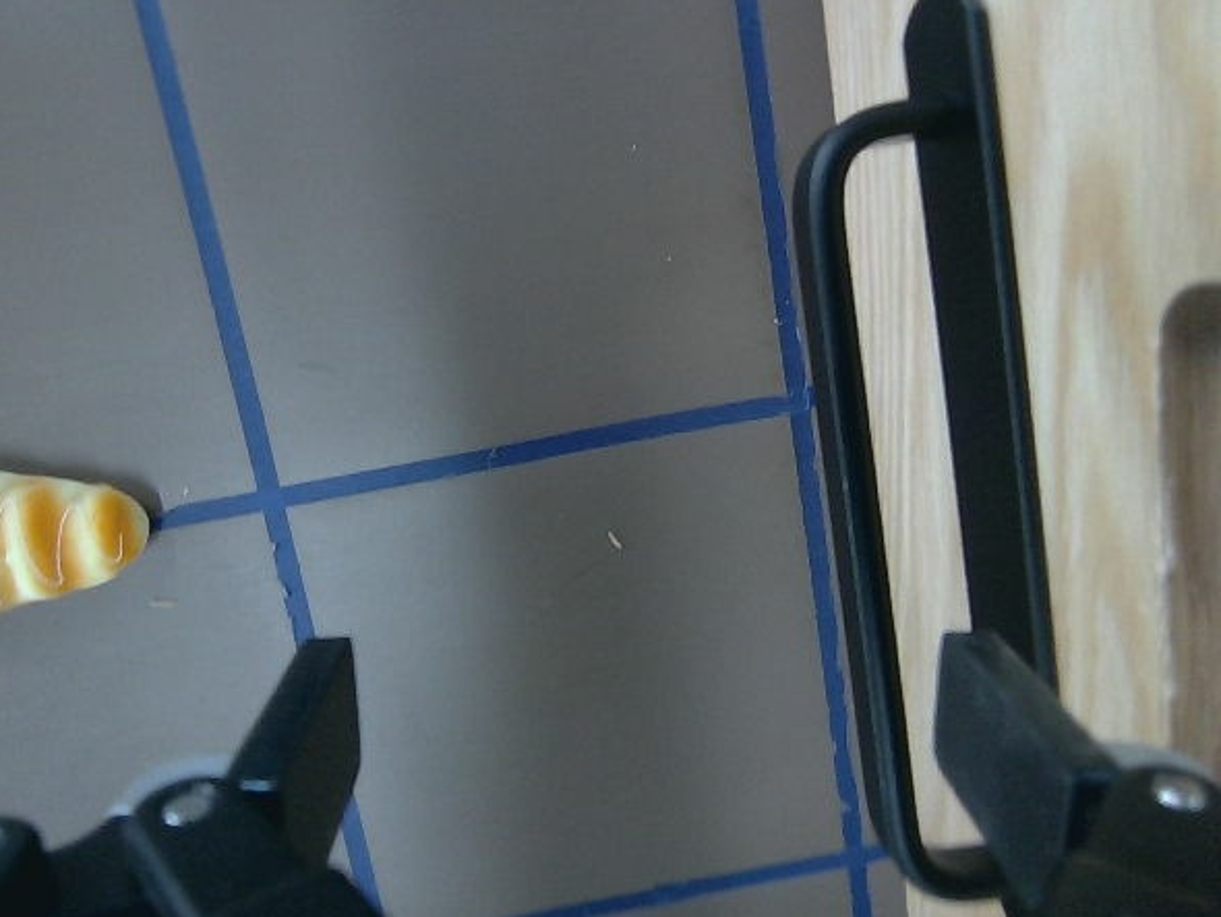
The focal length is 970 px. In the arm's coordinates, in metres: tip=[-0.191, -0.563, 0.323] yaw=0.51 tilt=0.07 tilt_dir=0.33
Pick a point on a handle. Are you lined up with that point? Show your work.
Handle: pixel (953, 116)
Where the gripper would land: (567, 359)
Offset right in the image ≈ 0.076 m
Offset up in the image ≈ 0.090 m
Image right, in the arm's axes = (cos(yaw), sin(yaw)) = (cos(0.51), sin(0.51)) = (0.873, 0.488)
Image up, in the arm's axes = (-sin(yaw), cos(yaw)) = (-0.488, 0.873)
Move = offset right × image right + offset up × image up = 0.076 × (0.873, 0.488) + 0.090 × (-0.488, 0.873) = (0.022, 0.116) m
New position = tip + move = (-0.191, -0.563) + (0.022, 0.116) = (-0.169, -0.447) m
Distance to move = √(0.022² + 0.116²) = 0.118 m
Lined up (within 0.02 m)? 0.118 ≥ 0.02, so no
